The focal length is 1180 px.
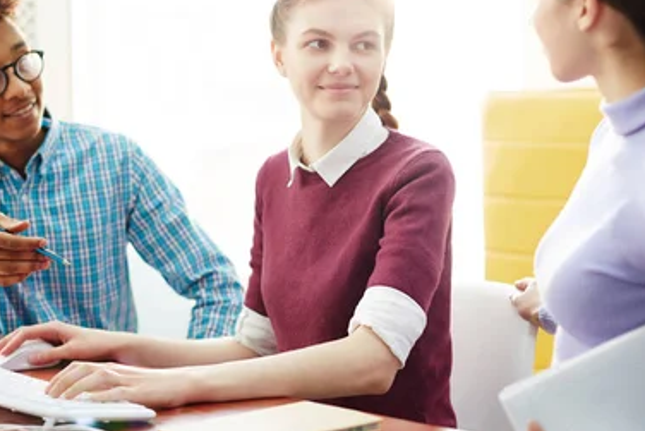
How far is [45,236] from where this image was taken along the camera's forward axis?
2.49 meters

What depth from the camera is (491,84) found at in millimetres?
3374

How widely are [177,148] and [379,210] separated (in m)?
2.33

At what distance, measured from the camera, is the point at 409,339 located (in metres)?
1.70

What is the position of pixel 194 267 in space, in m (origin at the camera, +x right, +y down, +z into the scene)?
(-0.27, 0.11, 2.54)

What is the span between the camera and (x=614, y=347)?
1.27m

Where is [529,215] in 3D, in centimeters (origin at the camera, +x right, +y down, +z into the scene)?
(45, 0, 263)

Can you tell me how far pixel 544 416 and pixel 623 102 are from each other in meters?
0.36

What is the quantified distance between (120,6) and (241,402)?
8.28ft

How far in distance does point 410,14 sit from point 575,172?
1.33 meters

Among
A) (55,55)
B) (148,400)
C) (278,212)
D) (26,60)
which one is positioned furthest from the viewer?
(55,55)

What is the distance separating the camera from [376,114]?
197cm

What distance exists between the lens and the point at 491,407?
198 centimetres

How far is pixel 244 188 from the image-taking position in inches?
163

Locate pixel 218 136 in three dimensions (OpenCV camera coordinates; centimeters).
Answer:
(-36, -28, 412)

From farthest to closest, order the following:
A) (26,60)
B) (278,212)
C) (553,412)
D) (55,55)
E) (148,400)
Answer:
(55,55)
(26,60)
(278,212)
(148,400)
(553,412)

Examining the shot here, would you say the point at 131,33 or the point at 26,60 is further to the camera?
the point at 131,33

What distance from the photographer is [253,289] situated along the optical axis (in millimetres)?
2030

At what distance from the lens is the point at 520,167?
8.62ft

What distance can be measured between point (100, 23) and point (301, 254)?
2.21m

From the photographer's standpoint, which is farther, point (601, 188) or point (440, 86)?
point (440, 86)

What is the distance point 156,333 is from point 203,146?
118 centimetres

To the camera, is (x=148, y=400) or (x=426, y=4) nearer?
(x=148, y=400)
